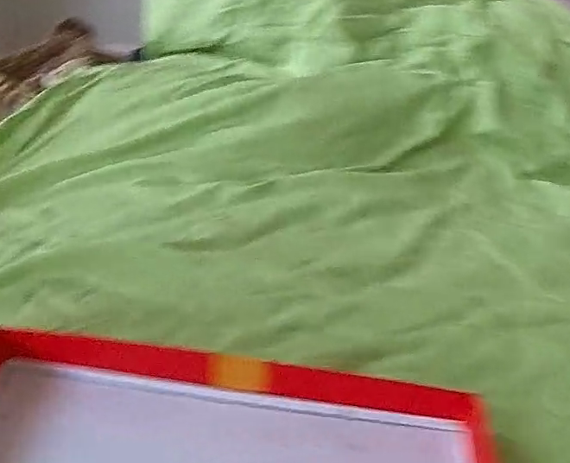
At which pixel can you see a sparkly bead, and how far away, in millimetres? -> I don't see a sparkly bead.
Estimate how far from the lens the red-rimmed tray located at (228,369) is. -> ~256 mm
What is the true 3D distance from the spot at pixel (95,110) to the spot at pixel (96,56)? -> ~195 mm
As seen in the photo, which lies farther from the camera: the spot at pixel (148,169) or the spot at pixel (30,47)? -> the spot at pixel (30,47)
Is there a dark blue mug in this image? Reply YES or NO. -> NO
